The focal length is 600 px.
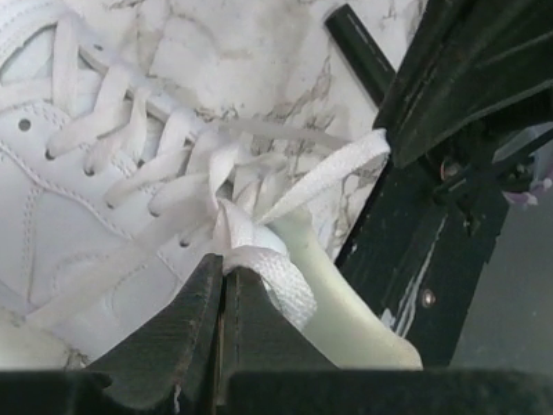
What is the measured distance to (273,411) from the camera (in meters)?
0.033

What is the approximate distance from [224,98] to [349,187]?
4.20 inches

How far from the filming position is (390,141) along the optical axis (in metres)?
0.188

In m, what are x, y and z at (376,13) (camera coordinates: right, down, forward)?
(0.073, -0.142, 0.435)

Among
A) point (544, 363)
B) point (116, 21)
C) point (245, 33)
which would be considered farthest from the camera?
point (544, 363)

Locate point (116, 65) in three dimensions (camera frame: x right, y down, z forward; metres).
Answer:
(-0.055, -0.049, 0.202)

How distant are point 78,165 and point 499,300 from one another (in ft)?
1.283

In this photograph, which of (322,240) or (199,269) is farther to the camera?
(322,240)

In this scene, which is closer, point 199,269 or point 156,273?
point 199,269

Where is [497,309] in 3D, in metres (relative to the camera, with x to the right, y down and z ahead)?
(0.175, 0.081, 0.484)

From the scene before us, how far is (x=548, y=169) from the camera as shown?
0.564 meters

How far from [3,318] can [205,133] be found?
12.2cm

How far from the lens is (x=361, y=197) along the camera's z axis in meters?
0.399

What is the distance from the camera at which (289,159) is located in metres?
0.363

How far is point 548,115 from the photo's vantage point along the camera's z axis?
0.443 metres

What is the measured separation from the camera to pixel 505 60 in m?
0.191

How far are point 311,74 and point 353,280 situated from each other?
13.4 centimetres

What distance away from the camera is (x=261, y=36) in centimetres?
36.0

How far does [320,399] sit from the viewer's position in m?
0.034

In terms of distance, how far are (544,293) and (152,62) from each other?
15.94 inches

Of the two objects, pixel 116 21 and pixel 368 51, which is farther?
pixel 368 51

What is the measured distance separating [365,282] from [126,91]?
0.777 feet

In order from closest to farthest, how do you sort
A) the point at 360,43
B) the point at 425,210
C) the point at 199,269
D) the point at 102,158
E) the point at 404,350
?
1. the point at 199,269
2. the point at 102,158
3. the point at 404,350
4. the point at 360,43
5. the point at 425,210
